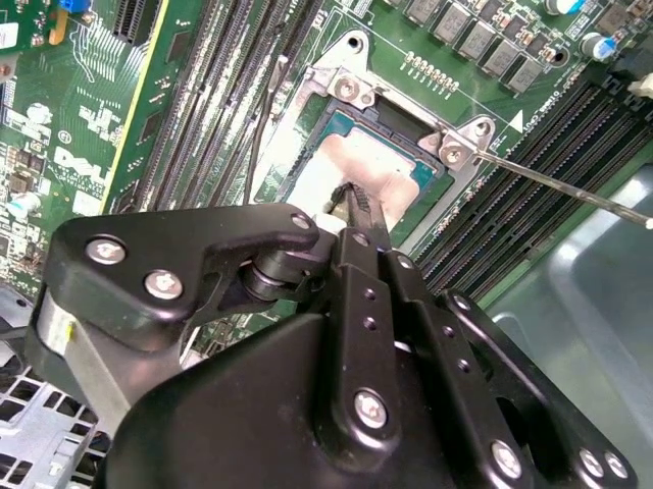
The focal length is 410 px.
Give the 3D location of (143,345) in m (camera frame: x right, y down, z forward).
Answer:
(-0.032, 0.019, 0.071)

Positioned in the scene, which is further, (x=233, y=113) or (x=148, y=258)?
(x=233, y=113)

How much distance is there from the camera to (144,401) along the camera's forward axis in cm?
6.0

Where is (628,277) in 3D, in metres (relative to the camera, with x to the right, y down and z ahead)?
(0.113, 0.014, 0.149)

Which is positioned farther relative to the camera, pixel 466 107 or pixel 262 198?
pixel 262 198

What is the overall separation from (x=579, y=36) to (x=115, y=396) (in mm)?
166

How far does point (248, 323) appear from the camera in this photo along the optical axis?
21.6cm

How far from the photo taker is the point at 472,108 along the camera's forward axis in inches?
5.84

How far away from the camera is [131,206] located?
0.171 meters

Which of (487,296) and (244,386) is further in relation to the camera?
(487,296)

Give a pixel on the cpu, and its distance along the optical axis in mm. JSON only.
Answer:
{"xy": [393, 168], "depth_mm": 155}

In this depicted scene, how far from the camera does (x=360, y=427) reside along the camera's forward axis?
0.062 m

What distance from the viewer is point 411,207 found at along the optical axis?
16.8 cm

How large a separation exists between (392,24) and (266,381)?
0.121m

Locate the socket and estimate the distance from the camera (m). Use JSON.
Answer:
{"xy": [352, 91], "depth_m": 0.142}

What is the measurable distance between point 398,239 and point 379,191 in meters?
0.029

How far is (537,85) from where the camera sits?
0.143 m

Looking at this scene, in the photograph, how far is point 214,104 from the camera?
0.492ft

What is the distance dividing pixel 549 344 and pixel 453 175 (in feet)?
0.258
